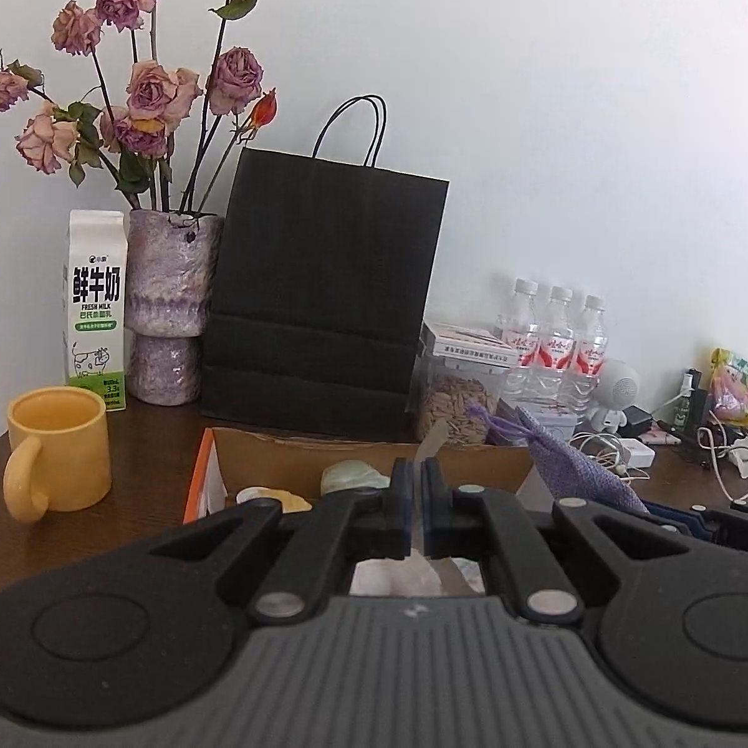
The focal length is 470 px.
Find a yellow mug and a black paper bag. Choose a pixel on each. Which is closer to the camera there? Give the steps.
Yellow mug: at (58, 467), depth: about 27.2 cm
Black paper bag: at (328, 248), depth: about 51.9 cm
Compare the depths: 27.2 < 51.9
Closer to the camera: yellow mug
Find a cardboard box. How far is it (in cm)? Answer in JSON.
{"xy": [234, 459], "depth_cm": 36.8}
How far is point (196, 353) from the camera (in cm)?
53.9
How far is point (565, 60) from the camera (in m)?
0.602
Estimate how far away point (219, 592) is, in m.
0.062
